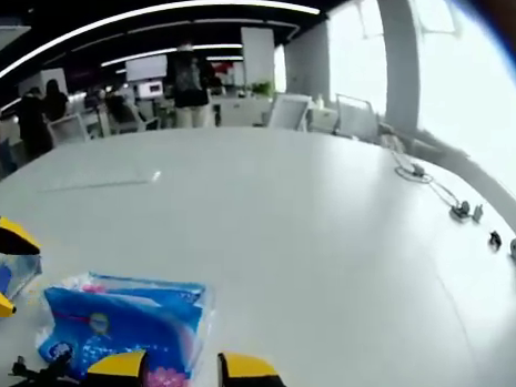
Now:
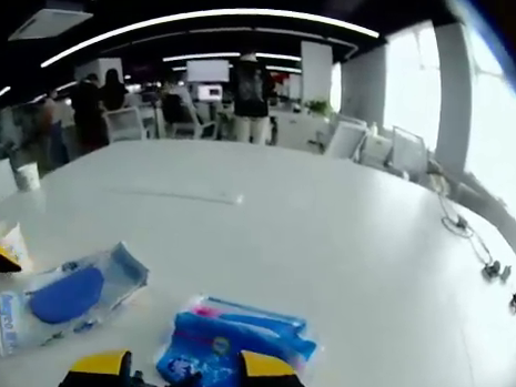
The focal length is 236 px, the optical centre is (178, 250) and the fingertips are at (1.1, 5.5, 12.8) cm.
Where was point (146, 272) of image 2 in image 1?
[38, 259]
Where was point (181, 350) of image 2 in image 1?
[62, 333]
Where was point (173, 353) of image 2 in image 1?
[57, 336]
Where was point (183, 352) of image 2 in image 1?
[64, 334]
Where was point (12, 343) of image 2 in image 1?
out of view
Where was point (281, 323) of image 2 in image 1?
[173, 291]
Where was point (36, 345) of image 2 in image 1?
out of view
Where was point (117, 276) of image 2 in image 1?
[20, 269]
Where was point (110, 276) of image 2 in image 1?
[16, 270]
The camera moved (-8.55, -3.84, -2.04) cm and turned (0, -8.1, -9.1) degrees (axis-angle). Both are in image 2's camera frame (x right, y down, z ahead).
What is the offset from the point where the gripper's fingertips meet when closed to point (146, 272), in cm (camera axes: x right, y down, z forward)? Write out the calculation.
Match in image 1: (38, 259)
Lens distortion: too large to triangulate
Depth by eye ≈ 27.0 cm
Right of the camera = (x − centre x) × depth ÷ focal length = (146 − 178) × 27.0 ÷ 236 = -3.7 cm
Down from the camera = (y − centre y) × depth ÷ focal length = (272 − 250) × 27.0 ÷ 236 = 2.5 cm
From the fingertips = (right, down, depth) − fingertips = (-3.7, 2.5, 27.0) − (1.1, 5.5, 12.8) = (-4.8, -3.0, 14.2) cm
Between the fingers? no
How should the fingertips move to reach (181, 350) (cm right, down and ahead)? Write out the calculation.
Match in image 1: (62, 333)
Lens distortion: too large to triangulate
Depth by eye ≈ 20.8 cm
Right of the camera ≈ 0.3 cm
Down from the camera ≈ 9.5 cm
From the fingertips = (right, down, depth) − fingertips = (0.3, 9.5, 20.8) − (1.1, 5.5, 12.8) = (-0.8, 4.0, 8.0) cm
Between the fingers? no
